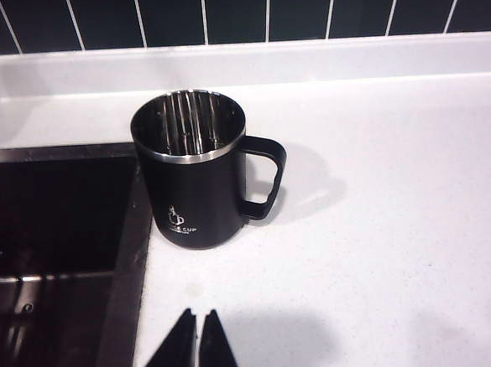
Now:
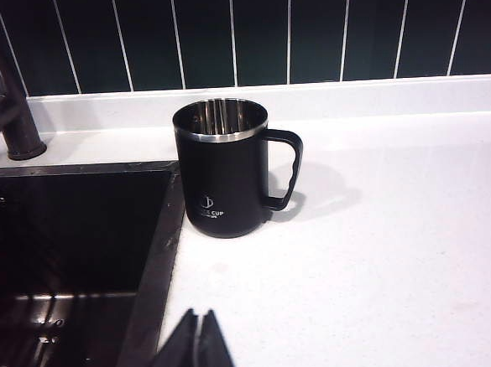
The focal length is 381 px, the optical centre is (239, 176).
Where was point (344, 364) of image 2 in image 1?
out of view
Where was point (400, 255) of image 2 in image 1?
[387, 269]
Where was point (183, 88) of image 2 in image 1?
[144, 46]
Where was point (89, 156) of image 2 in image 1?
[39, 134]
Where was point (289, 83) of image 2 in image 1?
[268, 41]
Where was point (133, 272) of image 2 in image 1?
[102, 253]
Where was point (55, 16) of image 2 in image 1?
out of view
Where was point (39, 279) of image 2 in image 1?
[2, 260]
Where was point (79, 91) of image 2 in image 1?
[19, 51]
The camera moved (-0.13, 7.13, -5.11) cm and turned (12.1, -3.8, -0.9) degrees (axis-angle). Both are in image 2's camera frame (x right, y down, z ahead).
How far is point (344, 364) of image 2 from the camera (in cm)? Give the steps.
Same point in image 1: out of view, so can't triangulate
Estimated depth ≈ 25.0 cm
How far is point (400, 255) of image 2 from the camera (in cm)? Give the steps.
Same point in image 1: (387, 269)
Lens distortion: small
Corrected for the turn = (387, 269) rotated by (-12.1, 3.8, 0.9) degrees = (428, 368)
Disparity in y = 368 - 255 = 113 px
Pixels from centre = 368 - 176 = 192 px
Depth = (focal length · move down - pixels from centre · move ahead) / disparity = (381 · 7.13 - 192 · (-5.11)) / 113 = (2716.53 - (-981.12)) / 113 = 3697.65 / 113 = 32.7 cm
